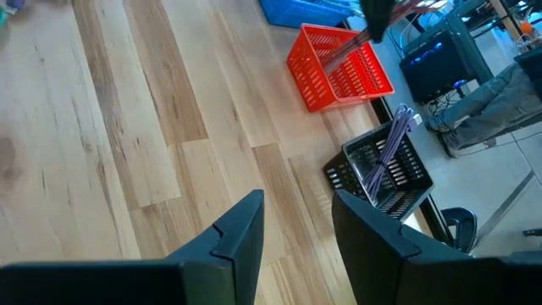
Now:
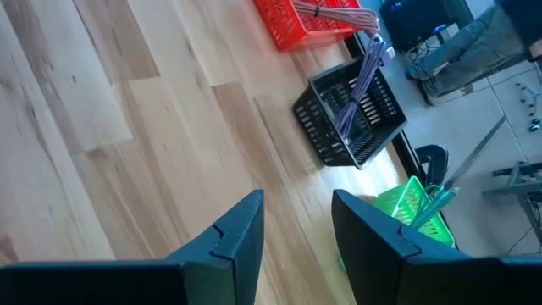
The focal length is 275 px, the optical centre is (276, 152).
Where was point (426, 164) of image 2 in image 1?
[453, 227]
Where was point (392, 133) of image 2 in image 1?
[420, 198]
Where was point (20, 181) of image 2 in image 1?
[86, 234]
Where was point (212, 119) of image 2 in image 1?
[250, 178]
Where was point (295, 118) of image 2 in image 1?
[326, 178]
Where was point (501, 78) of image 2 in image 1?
[526, 134]
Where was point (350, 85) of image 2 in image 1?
[377, 146]
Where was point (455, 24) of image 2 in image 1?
[474, 80]
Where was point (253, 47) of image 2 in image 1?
[289, 110]
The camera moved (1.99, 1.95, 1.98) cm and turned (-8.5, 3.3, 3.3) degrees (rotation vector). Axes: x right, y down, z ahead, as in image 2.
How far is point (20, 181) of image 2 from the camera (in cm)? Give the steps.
Match in image 1: (86, 234)
Lens distortion: small
Without the rotation = (86, 234) rotated by (8.5, -3.3, -3.3) degrees = (73, 205)
Parallax in x = 73 - 20 = 53 px
Pixels from centre = 73 - 276 = -203 px
Depth = (focal length · move right - pixels from centre · move ahead) / parallax = (275 · 1.99 - (-203) · 1.98) / 53 = (547.25 - (-401.94)) / 53 = 949.19 / 53 = 17.9 cm
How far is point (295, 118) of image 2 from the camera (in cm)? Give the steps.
Match in image 1: (326, 178)
Lens distortion: small
Without the rotation = (326, 178) rotated by (8.5, -3.3, -3.3) degrees = (310, 135)
Parallax in y = 135 - 118 = 17 px
Pixels from centre = 135 - 152 = -17 px
Depth = (focal length · move down - pixels from centre · move ahead) / parallax = (275 · 1.95 - (-17) · 1.98) / 17 = (536.25 - (-33.66)) / 17 = 569.91 / 17 = 33.5 cm
